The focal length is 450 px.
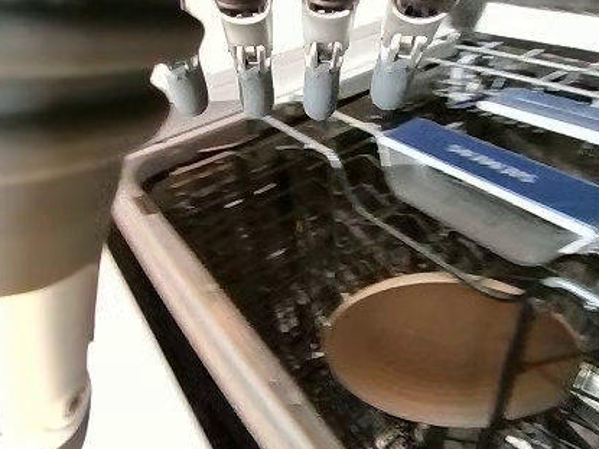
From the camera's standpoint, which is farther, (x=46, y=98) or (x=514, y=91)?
(x=514, y=91)

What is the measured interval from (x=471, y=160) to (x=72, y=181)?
28.4 centimetres

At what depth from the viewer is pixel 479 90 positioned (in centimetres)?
43.0

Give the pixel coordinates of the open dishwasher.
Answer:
(251, 335)

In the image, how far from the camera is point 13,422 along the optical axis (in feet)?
0.271

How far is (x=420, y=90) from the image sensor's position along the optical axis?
1.458 feet

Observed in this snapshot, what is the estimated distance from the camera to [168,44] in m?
0.062

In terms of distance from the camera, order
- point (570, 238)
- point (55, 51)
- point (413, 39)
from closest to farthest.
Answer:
1. point (55, 51)
2. point (413, 39)
3. point (570, 238)

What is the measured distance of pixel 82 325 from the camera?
0.081 metres

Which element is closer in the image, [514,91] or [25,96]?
[25,96]

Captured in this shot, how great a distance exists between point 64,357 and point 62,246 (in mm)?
26

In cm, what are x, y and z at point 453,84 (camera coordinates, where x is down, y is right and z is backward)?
(-13.1, 14.3, -44.3)

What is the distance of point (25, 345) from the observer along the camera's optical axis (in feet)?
0.242

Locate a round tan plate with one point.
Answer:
(453, 347)

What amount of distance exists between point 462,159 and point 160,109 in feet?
0.894

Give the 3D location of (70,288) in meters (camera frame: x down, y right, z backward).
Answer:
(0.011, -0.038, -0.073)

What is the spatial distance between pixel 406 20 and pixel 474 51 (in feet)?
1.300

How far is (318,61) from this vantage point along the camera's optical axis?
17.1cm

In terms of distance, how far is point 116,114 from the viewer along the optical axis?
0.060 metres
